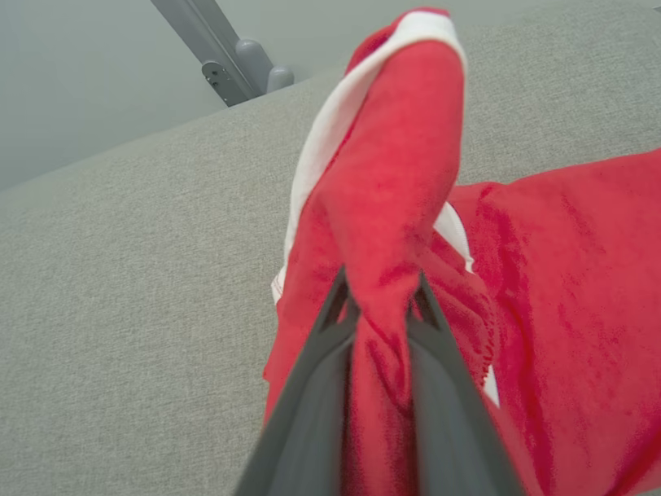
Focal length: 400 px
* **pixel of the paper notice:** No paper notice visible
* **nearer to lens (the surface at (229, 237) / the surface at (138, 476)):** The surface at (138, 476)
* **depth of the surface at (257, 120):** 353 mm
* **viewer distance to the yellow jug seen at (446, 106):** Not found
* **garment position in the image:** (658, 289)
